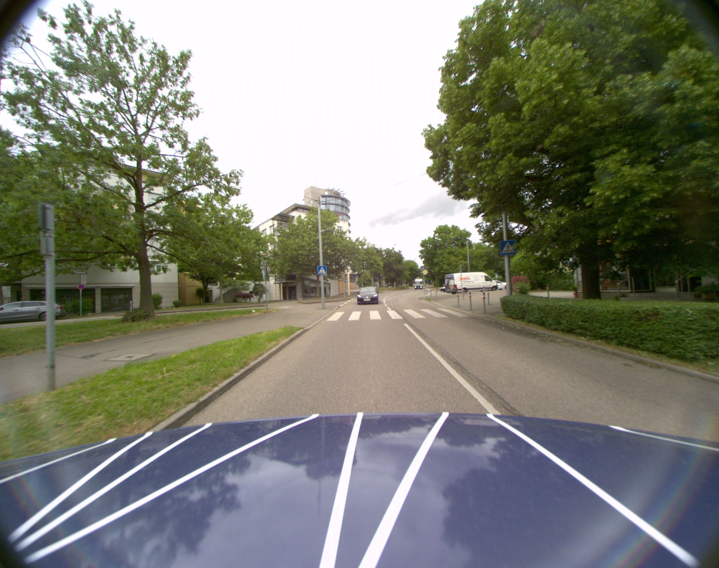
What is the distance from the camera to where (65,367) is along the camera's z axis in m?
5.68

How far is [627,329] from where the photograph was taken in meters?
4.95

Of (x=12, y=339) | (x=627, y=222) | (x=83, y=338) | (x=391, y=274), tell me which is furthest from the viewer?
(x=391, y=274)

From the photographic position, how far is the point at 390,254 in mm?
73964

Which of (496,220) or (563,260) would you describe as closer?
(563,260)

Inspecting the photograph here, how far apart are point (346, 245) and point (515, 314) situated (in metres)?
26.9

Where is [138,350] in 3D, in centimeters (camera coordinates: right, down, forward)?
(-613, 174, 697)

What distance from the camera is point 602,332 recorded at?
216 inches

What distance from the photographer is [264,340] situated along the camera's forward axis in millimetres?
7179

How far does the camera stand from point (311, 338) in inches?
319

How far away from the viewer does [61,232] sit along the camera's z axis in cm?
790

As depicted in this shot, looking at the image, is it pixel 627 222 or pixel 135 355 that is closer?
pixel 627 222

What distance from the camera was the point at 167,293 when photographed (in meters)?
30.2

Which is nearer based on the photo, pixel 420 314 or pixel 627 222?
pixel 627 222

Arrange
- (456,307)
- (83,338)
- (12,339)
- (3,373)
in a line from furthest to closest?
1. (456,307)
2. (12,339)
3. (83,338)
4. (3,373)

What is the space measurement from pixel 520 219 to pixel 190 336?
12.0m

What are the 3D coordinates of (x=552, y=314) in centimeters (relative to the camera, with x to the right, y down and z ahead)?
(518, 76, 683)

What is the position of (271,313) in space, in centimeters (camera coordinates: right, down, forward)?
(-540, 162, 1530)

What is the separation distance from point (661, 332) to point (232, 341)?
392 inches

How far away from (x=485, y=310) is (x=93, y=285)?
36568mm

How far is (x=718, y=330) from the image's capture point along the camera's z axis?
3949mm

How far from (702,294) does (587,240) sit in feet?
24.3

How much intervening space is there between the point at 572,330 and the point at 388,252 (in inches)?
2468
